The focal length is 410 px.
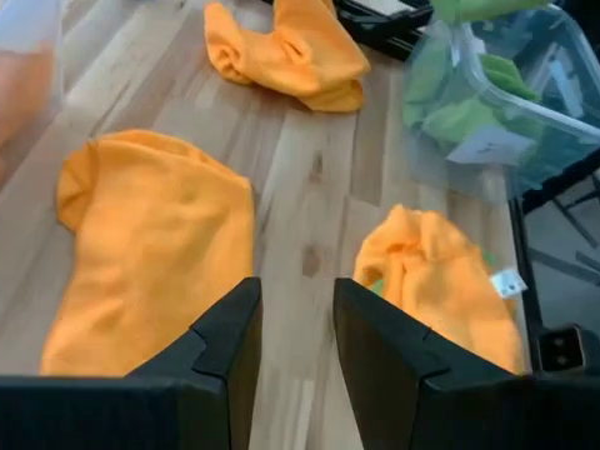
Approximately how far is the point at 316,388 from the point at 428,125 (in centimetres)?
32.2

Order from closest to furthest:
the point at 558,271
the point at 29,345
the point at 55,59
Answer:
1. the point at 29,345
2. the point at 55,59
3. the point at 558,271

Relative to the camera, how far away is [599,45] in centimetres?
277.3

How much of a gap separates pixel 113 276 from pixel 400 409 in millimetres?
284

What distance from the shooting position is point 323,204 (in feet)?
1.448

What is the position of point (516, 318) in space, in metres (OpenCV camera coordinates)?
(0.233, 0.101, 0.456)

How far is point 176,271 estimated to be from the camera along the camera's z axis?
1.063 ft

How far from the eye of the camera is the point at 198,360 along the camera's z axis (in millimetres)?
61

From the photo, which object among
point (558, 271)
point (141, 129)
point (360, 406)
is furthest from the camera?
point (558, 271)

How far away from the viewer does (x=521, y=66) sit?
2.022ft

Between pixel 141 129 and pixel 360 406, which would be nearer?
pixel 360 406

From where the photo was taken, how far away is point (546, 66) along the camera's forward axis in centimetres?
56.9

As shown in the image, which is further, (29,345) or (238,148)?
(238,148)

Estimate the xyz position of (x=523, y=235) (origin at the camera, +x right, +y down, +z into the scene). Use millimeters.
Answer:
(281, 14, 535)

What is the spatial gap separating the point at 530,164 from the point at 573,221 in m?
2.031

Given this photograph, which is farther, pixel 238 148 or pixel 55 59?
pixel 238 148

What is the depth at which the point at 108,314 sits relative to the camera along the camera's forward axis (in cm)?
29.0

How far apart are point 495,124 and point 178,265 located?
339 millimetres

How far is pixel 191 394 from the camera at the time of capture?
0.037 m

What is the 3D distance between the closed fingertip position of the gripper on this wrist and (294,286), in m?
0.270

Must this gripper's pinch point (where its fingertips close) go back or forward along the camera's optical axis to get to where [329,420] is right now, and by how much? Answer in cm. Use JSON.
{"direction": "forward", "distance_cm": 21.7}

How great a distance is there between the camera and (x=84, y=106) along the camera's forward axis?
1.292 feet

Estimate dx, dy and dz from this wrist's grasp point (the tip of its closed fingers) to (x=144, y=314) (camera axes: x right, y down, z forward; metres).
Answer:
(-0.120, 0.048, 0.189)

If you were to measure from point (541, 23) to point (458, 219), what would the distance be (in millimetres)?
303

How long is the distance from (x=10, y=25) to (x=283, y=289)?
0.279 m

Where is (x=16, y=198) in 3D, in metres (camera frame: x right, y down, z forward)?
(-0.240, -0.023, 0.322)

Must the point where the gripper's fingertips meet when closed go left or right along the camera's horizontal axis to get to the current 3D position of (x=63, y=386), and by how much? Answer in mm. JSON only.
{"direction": "left", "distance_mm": 21}
